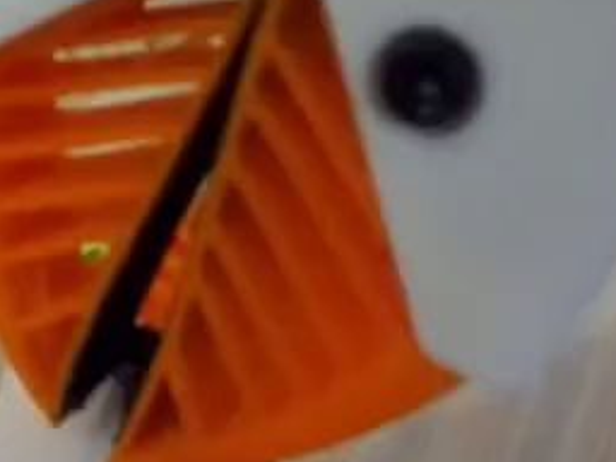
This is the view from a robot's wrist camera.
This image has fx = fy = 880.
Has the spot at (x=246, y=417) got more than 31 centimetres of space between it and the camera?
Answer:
No
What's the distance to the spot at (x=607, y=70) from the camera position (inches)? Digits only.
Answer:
3.6
